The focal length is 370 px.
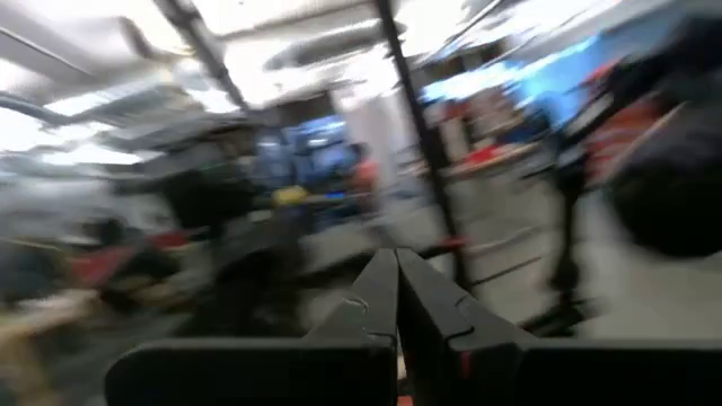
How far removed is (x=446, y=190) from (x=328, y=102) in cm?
456.2

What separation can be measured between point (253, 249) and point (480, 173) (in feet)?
11.803

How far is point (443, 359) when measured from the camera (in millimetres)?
61

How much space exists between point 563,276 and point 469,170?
9.356 feet

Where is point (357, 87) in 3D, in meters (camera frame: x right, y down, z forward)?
(-0.097, -1.660, 5.081)

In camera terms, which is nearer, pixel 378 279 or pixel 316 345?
pixel 316 345

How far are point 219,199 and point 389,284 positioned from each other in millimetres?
312

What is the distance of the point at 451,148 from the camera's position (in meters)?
3.802

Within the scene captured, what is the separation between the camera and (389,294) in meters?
0.076

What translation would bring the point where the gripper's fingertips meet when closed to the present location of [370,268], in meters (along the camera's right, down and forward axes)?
(-0.008, -0.004, -0.019)

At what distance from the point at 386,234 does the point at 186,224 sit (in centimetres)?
138.0

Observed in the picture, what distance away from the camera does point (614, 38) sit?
458.7cm

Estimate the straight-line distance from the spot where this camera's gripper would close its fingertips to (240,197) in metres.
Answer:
0.310

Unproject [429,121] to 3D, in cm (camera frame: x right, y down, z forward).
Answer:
(13.2, -17.3, 73.9)

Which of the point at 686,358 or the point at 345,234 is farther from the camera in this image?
the point at 345,234

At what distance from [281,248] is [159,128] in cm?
480.1

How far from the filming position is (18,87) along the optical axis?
364.1 centimetres

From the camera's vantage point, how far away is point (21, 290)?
340.2 centimetres

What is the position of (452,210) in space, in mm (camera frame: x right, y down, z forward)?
(187, 7, 769)

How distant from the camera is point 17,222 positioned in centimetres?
403.7

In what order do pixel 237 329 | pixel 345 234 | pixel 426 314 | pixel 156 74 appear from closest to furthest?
pixel 426 314 → pixel 237 329 → pixel 345 234 → pixel 156 74

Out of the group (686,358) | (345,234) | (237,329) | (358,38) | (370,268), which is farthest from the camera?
(358,38)

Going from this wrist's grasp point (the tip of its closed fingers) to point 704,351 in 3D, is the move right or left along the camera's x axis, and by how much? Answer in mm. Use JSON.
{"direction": "right", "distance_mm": 23}

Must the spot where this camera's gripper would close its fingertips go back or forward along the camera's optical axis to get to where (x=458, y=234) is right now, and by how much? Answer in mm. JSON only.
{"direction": "forward", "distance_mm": 670}

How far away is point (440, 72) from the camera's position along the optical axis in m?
5.215

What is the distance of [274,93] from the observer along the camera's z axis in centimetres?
483.7

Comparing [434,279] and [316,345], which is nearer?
[316,345]
